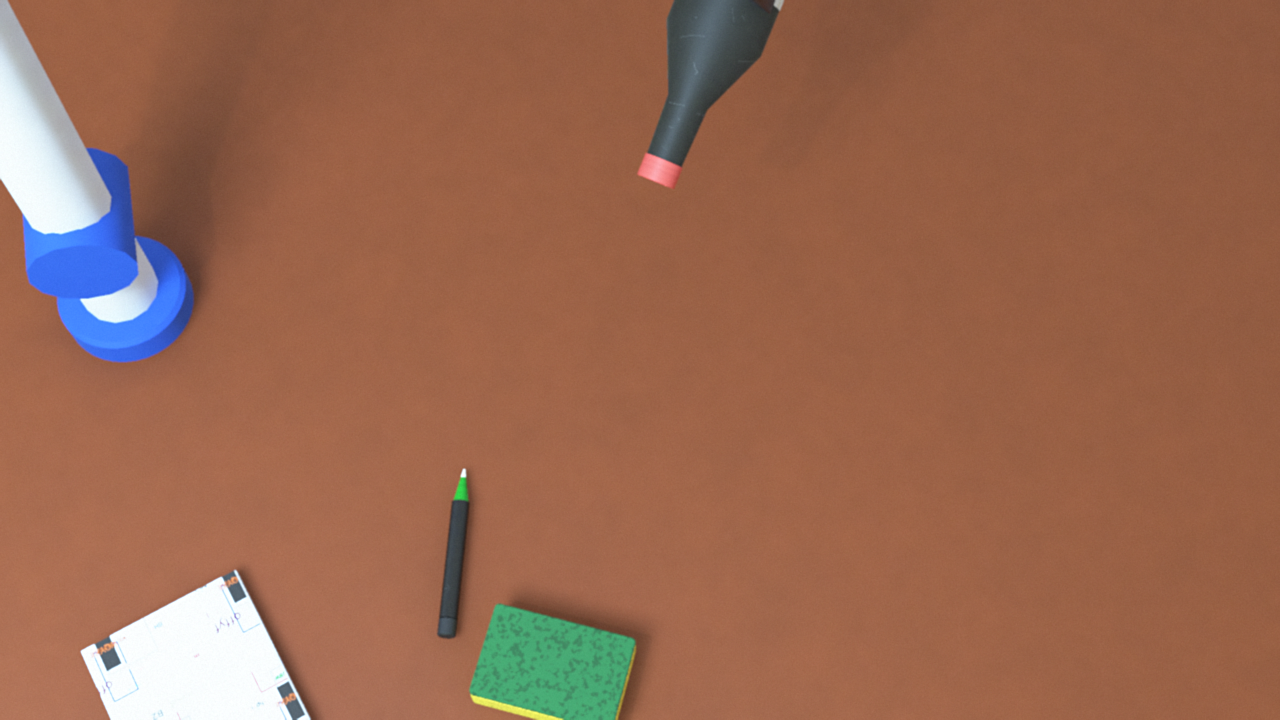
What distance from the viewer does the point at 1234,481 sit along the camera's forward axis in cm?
133.3

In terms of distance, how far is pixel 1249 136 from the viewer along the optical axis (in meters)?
1.478

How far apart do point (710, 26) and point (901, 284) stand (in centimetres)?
36.4

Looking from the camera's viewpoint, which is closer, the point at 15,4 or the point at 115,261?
the point at 115,261

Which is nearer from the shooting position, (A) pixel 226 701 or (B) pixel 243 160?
(A) pixel 226 701

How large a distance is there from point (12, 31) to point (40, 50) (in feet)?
1.688

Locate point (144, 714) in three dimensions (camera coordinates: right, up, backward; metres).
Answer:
(-0.384, -0.275, -1.232)

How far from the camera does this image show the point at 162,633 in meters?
1.259

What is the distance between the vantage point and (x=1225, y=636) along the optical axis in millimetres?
1277

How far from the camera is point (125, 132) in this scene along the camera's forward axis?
1.474m

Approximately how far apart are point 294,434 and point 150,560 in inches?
6.10

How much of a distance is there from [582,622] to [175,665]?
0.322m

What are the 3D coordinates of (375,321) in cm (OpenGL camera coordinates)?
(-23.2, 3.4, -139.2)

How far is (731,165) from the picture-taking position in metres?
1.462

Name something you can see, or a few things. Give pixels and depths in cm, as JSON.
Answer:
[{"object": "sponge", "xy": [551, 667], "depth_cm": 123.1}]

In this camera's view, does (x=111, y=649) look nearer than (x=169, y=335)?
Yes

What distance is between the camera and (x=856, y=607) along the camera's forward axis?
4.216 feet

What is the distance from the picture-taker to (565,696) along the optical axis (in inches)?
48.08
